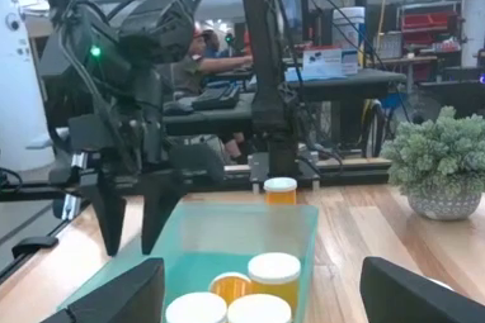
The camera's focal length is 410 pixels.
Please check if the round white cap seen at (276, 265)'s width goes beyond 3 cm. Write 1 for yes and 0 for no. 1
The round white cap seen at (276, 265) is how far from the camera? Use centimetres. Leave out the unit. 35.1
